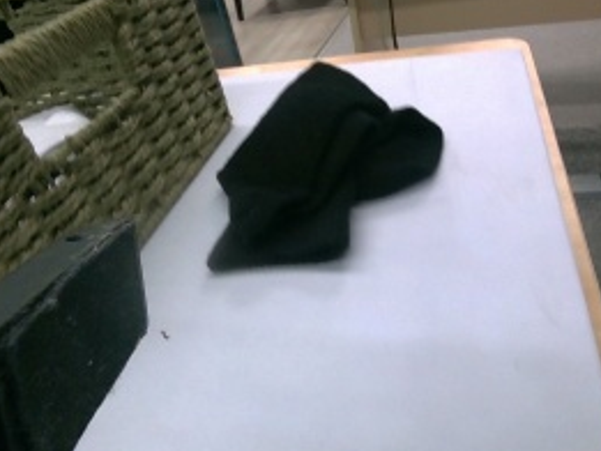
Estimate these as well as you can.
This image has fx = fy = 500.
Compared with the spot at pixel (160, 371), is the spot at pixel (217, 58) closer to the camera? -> no
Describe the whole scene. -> A white table with a light wood edge fills most of the view, with a crumpled black fabric item lying on it. A woven basket with something white inside stands at the left, and a dark, flat-sided object is in the lower left corner. Part of the floor is visible beyond the table.
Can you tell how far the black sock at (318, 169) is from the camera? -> 25.9 cm
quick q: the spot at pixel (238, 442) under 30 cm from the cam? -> yes
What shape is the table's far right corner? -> The corner is rounded.
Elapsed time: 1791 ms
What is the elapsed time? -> 1791 ms
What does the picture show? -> A crumpled black cloth item lies on a white tabletop beside a woven basket.
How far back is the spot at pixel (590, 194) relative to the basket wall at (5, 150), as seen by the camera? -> 101.7 cm
